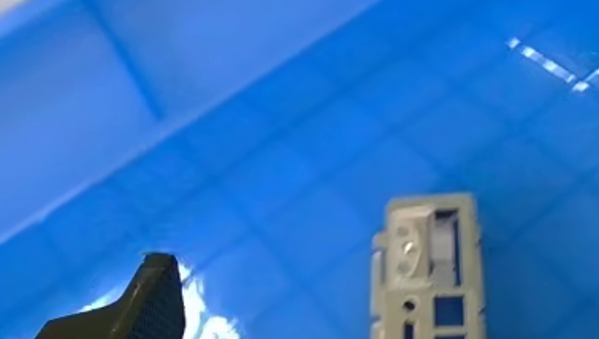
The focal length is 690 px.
Prompt: Is the gap between the camera and point column 233, row 75 smaller than 80 cm? Answer yes or no.
Response: Yes.

Prompt: Can you tell how far point column 297, row 124 is from the camera? Round it.
Response: About 29 cm.

Prompt: How much farther into the scene does point column 558, row 11 lie than point column 298, row 312? Round it.
Response: About 7 cm.

Prompt: Given 40 cm, is point column 95, row 295 nearer the camera than that? Answer yes or no.
Response: Yes.

Prompt: Say the depth of point column 525, row 92. Round it.
Response: About 27 cm.

Prompt: Looking at this photo, what's the depth of point column 263, row 270? Round it.
Response: About 25 cm.

Prompt: Can you measure point column 233, row 75 to point column 558, row 11? Round it.
Response: About 14 cm.

